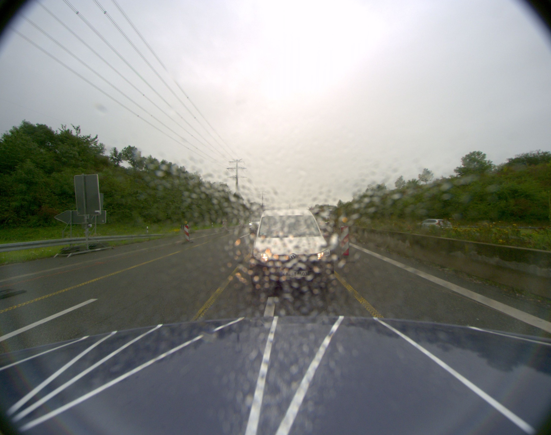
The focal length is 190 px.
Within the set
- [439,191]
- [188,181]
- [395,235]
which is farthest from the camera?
[188,181]

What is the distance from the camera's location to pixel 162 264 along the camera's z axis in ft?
24.4

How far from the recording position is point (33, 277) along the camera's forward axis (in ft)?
19.7

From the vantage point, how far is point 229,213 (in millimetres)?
57451

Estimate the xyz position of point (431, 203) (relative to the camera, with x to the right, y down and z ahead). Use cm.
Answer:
(3788, -404, 4729)

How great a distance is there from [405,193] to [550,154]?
36.0 meters

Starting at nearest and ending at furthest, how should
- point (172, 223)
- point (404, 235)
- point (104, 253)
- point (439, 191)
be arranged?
point (404, 235)
point (104, 253)
point (172, 223)
point (439, 191)

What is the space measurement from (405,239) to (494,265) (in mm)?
3301

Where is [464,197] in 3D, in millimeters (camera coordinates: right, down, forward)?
(40429, -4788, 41705)

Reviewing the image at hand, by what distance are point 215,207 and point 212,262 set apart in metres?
45.3

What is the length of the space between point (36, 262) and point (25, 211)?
20693 mm

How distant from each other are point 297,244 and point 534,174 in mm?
69319

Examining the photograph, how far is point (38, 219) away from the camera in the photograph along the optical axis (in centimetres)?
2072

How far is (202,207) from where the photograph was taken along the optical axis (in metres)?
43.2

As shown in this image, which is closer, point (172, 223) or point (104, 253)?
point (104, 253)

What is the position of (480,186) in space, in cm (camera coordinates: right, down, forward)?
(4342, -714, 4112)

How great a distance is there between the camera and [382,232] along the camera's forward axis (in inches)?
384

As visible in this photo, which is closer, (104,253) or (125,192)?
(104,253)

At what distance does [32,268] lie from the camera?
23.9 ft

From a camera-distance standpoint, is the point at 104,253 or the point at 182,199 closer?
the point at 104,253

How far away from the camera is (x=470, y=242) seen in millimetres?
4966

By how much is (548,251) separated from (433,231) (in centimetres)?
284

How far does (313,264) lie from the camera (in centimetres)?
366
